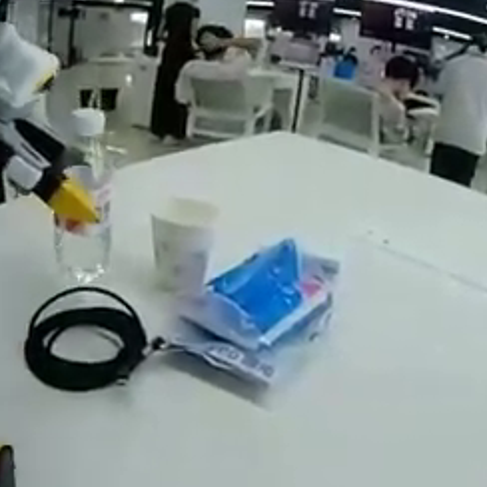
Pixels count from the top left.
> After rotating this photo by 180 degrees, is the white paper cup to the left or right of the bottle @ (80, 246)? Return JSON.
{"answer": "left"}
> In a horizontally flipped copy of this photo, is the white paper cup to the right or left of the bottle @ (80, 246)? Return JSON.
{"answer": "left"}
